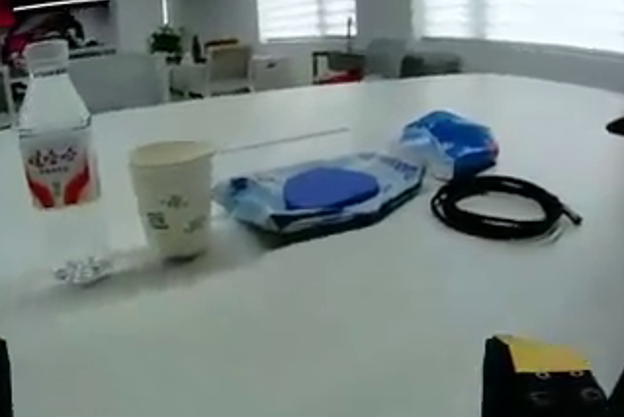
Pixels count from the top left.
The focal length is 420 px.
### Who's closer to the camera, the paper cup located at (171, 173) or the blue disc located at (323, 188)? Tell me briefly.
The paper cup sits closer.

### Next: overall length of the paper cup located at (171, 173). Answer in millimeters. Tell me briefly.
It's 98 mm long.

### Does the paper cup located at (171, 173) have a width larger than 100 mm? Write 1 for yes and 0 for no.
0

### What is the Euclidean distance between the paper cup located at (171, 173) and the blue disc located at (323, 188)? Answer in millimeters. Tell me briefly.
roughly 179 mm

